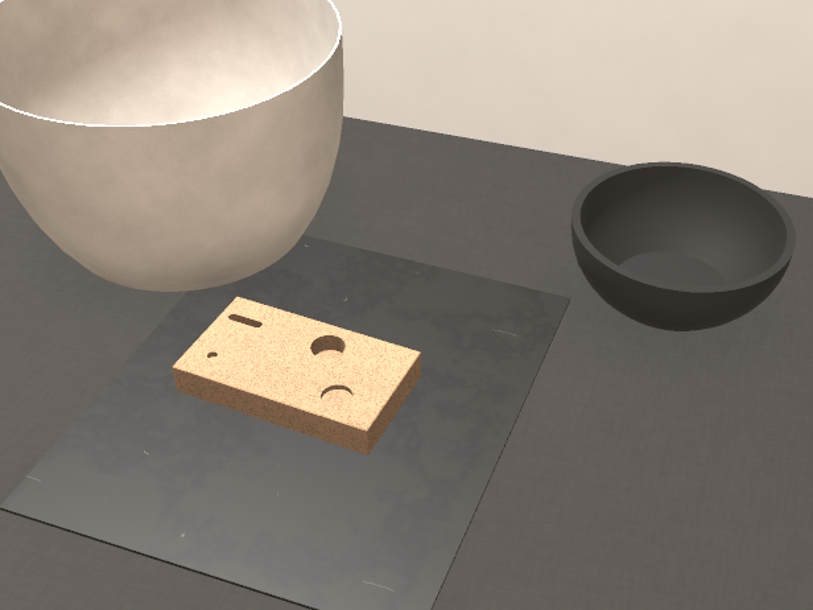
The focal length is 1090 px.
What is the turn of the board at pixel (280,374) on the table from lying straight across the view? 25°
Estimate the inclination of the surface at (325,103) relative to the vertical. 2°
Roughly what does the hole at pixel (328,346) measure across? 1.9 cm
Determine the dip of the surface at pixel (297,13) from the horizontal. 88°
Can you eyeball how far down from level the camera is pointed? 40°
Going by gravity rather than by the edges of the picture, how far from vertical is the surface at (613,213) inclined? 24°
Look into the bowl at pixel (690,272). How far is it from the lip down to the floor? 4.8 cm
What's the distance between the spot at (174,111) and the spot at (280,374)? 27.2 cm
